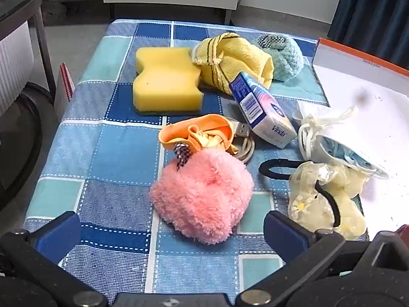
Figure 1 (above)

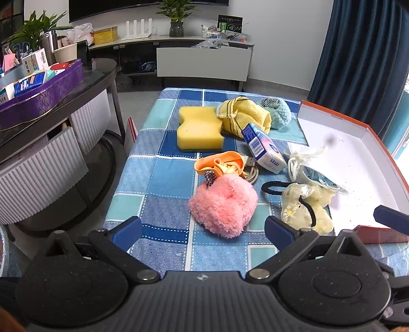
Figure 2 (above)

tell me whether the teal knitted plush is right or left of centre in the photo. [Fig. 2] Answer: right
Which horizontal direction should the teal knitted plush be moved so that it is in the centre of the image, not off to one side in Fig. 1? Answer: left
